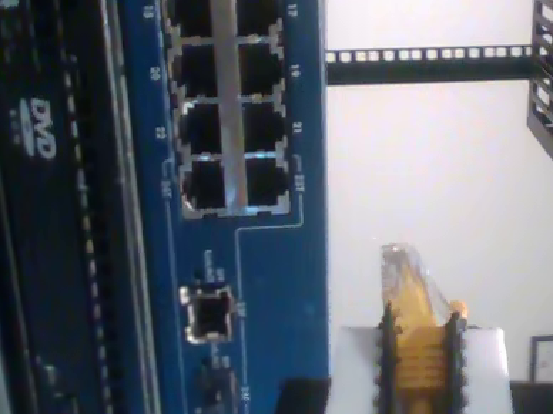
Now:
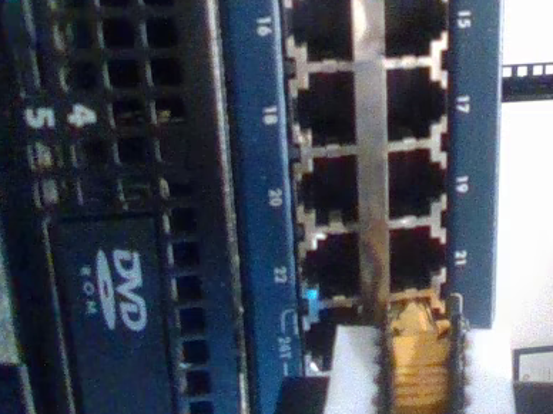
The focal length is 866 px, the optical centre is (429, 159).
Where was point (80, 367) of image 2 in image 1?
[10, 184]
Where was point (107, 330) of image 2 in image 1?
[28, 157]
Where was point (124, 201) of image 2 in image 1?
[38, 63]
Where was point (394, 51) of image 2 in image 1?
out of view
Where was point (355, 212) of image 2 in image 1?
[216, 89]
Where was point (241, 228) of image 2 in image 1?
[130, 95]
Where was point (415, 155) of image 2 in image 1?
[260, 48]
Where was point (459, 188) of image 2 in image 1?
[294, 74]
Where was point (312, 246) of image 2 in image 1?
[184, 112]
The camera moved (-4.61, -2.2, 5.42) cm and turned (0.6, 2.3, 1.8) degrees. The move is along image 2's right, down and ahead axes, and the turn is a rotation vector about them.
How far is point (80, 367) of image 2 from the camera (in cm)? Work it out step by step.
In image 1: (10, 184)
Lens distortion: small
With the camera's turn undone = (10, 184) rotated by (-0.6, -2.3, -1.8) degrees = (-33, 208)
Parallax in y = 208 - 367 = -159 px
Pixels from centre = 208 - 159 = 49 px
Depth = (focal length * move down - pixels from centre * move ahead) / parallax = (866 * (-2.2) - 49 * 5.42) / (-159) = (-1905.2 - 265.58) / (-159) = -2170.78 / (-159) = 13.7 cm
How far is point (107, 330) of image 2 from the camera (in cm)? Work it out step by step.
In image 1: (28, 157)
Lens distortion: small
With the camera's turn undone = (28, 157) rotated by (-0.6, -2.3, -1.8) degrees = (-15, 180)
Parallax in y = 180 - 330 = -150 px
Pixels from centre = 180 - 159 = 21 px
Depth = (focal length * move down - pixels from centre * move ahead) / parallax = (866 * (-2.2) - 21 * 5.42) / (-150) = (-1905.2 - 113.82) / (-150) = -2019.02 / (-150) = 13.5 cm
